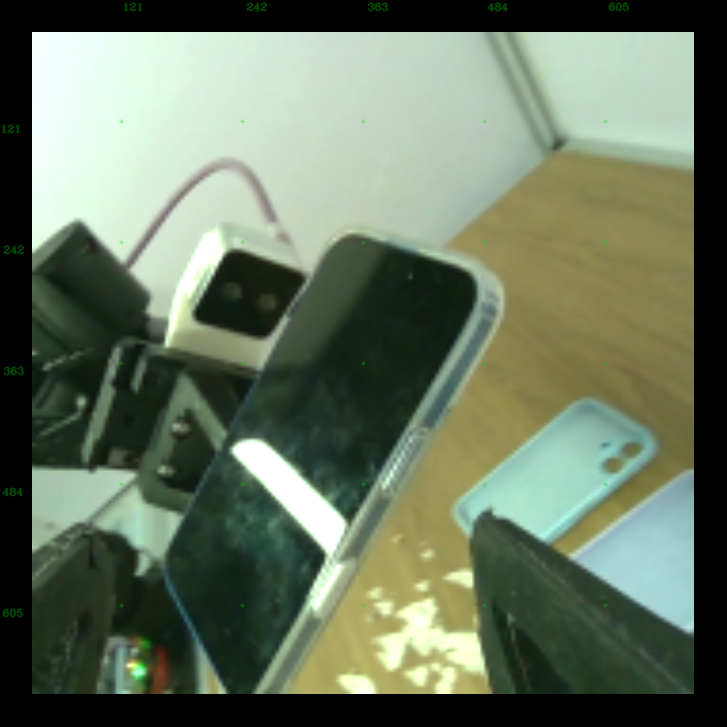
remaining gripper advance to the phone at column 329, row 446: 6 cm
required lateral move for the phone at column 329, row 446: right
